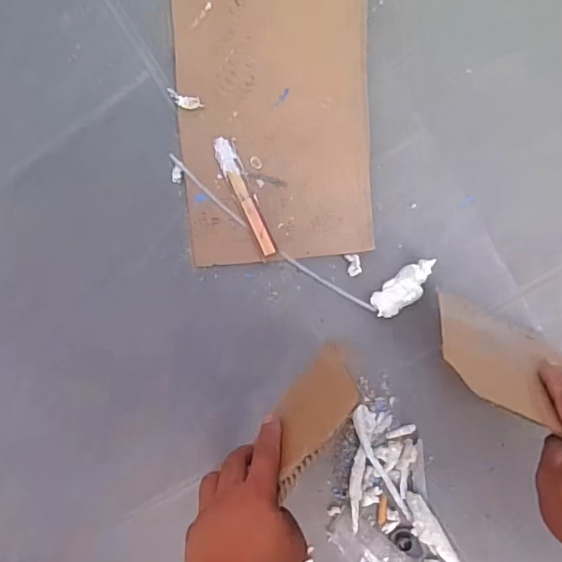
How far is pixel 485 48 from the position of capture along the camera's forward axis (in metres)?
0.509

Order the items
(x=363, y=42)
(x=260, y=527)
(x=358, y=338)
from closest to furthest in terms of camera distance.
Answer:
1. (x=260, y=527)
2. (x=363, y=42)
3. (x=358, y=338)

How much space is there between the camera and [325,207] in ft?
1.712

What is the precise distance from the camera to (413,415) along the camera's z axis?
1.817ft

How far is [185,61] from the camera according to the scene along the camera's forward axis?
0.509m

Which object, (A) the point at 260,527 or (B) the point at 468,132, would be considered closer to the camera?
(A) the point at 260,527

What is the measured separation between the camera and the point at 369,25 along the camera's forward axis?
1.637ft

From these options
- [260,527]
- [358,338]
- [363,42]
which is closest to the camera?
[260,527]

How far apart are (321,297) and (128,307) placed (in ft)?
0.709

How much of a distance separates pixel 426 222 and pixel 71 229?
1.246 feet

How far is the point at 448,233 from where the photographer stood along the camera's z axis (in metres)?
0.530

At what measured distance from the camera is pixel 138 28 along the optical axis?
0.512 meters

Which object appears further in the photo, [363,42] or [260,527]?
[363,42]

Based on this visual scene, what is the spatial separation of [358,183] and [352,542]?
0.397 m

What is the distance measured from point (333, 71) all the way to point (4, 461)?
0.579 meters

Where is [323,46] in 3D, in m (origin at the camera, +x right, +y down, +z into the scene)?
(0.041, -0.231, 0.497)

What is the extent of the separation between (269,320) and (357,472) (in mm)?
191

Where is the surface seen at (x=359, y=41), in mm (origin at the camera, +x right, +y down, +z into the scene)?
(77, -235, 493)

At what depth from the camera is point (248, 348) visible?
1.825ft

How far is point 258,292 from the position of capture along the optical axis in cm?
54.4

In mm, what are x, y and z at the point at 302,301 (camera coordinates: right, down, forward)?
(23, 22, 543)

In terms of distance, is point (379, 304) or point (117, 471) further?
point (117, 471)

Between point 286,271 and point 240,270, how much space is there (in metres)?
0.050
